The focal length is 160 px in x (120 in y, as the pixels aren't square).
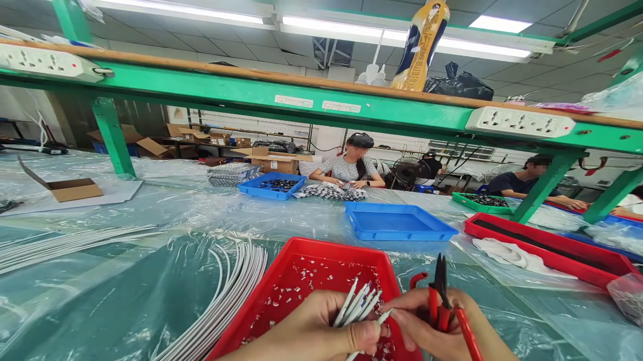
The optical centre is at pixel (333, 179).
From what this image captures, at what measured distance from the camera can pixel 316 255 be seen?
1.342ft

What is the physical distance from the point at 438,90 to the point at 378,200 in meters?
0.691

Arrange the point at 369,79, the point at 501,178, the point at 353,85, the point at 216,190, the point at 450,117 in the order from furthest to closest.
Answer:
the point at 501,178
the point at 216,190
the point at 369,79
the point at 450,117
the point at 353,85

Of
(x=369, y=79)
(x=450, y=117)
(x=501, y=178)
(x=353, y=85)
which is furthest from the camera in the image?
(x=501, y=178)

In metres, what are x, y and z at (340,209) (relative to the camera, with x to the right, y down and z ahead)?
(0.031, 0.182, 0.707)

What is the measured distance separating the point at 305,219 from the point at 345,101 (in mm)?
504

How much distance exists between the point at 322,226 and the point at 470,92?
621 mm

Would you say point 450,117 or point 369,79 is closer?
point 450,117

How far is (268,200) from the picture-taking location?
28.80 inches

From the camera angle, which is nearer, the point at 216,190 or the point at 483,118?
the point at 483,118

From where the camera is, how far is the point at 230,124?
10.097 feet

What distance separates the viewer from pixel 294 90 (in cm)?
30.0

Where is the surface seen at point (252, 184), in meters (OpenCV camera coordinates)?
(-0.425, 0.034, 0.823)

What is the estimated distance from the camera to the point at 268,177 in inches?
40.74

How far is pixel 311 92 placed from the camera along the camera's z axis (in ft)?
0.986

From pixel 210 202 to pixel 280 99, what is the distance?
0.520 m

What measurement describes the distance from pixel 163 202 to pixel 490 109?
102.2 cm

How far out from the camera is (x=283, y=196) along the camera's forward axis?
0.737m

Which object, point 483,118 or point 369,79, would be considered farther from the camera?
point 369,79

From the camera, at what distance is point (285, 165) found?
1154 mm

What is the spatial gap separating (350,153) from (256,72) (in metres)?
0.916

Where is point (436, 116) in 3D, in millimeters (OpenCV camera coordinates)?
(206, -168, 314)

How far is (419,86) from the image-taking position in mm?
308
